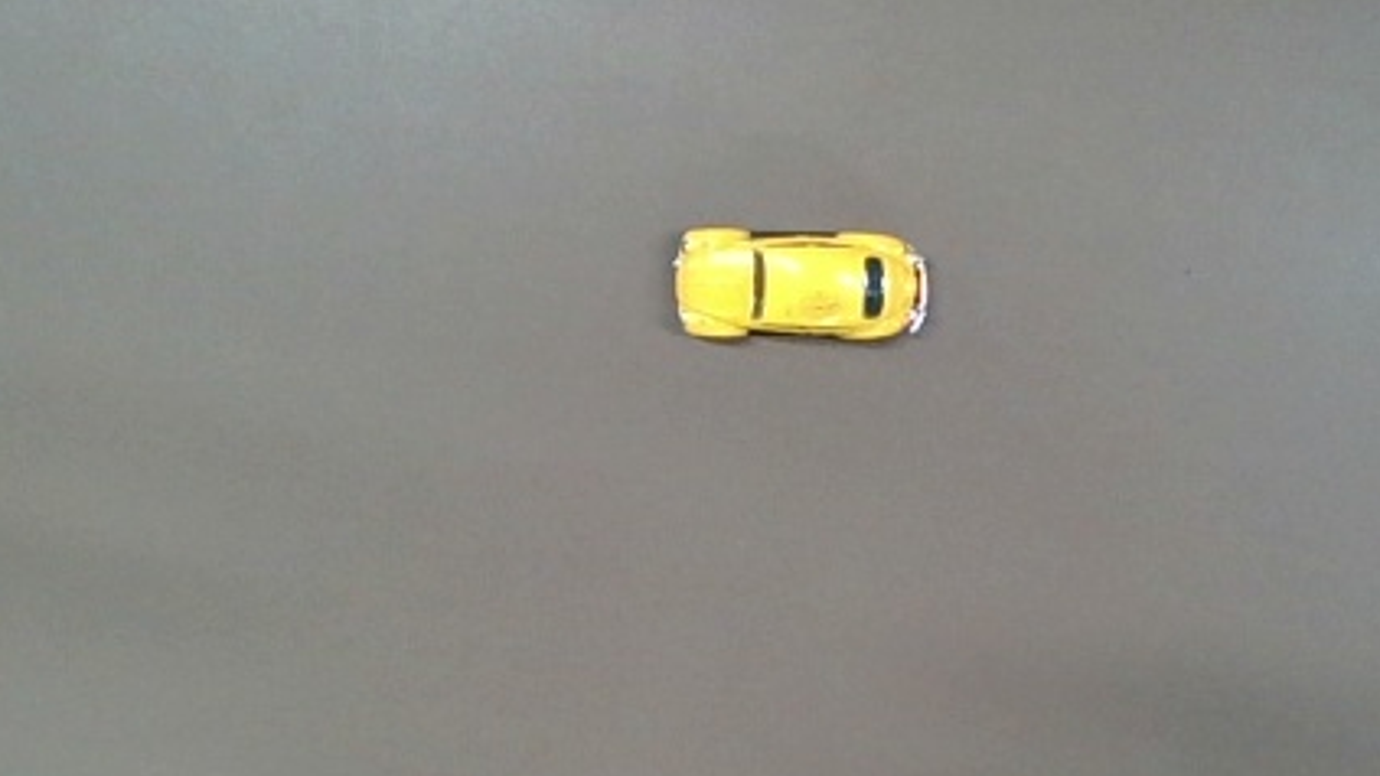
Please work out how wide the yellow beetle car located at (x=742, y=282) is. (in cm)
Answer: Approximately 4.3 centimetres.
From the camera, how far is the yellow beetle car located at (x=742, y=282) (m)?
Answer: Approximately 0.540 metres.
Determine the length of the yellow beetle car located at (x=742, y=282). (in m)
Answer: Approximately 0.107 metres.
